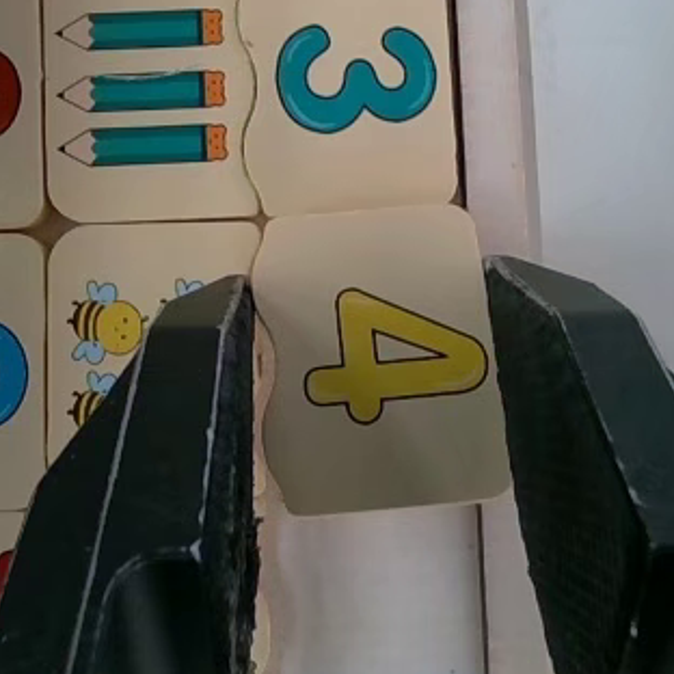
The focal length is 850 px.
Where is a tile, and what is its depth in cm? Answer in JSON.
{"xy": [344, 27], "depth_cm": 11.4}
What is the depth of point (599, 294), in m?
0.08
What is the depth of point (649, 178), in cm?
11.6
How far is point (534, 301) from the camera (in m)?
0.08
